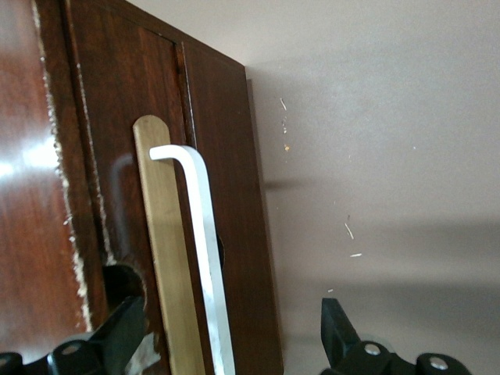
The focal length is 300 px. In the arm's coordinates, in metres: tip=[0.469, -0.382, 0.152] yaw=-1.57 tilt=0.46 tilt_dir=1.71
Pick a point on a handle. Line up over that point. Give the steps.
Handle: at (191, 162)
Going straight down, the gripper lands at: (313, 228)
Offset right in the image: about -0.029 m
Offset up in the image: about 0.077 m
Image right, in the arm's axes = (cos(yaw), sin(yaw)) = (cos(-1.57), sin(-1.57)) = (0.001, -1.000)
Image up, in the arm's axes = (-sin(yaw), cos(yaw)) = (1.000, 0.001)
Move = offset right * image right + offset up * image up = -0.029 * (0.001, -1.000) + 0.077 * (1.000, 0.001) = (0.077, 0.029) m
Goal = tip + move = (0.469, -0.382) + (0.077, 0.029) = (0.546, -0.353) m
Distance to move = sqrt(0.077^2 + 0.029^2) = 0.082 m
Lined up before moving (within 0.02 m)? 0.082 >= 0.02, so no
